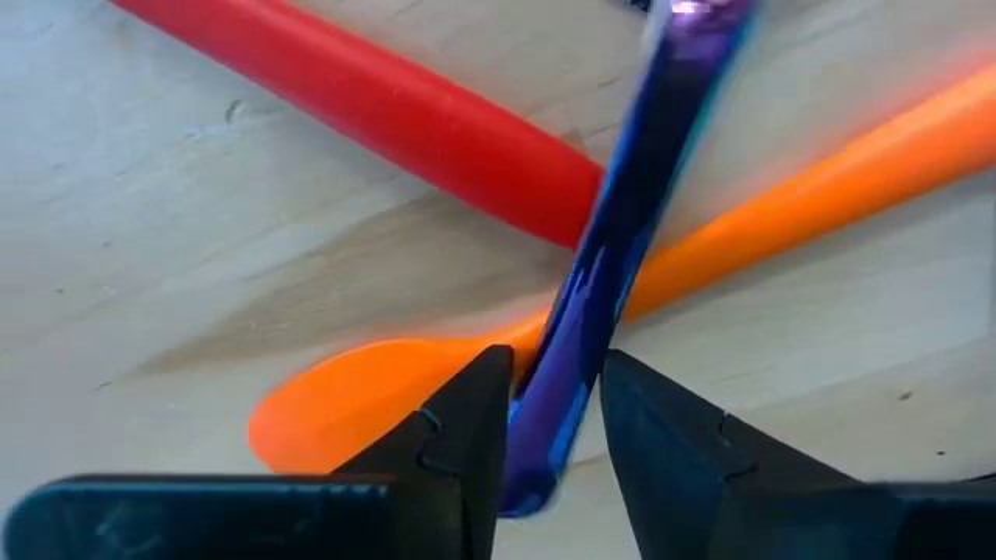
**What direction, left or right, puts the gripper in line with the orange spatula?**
left

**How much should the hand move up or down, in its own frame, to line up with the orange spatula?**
down by 0.7 centimetres

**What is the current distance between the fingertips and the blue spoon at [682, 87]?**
around 6.3 centimetres

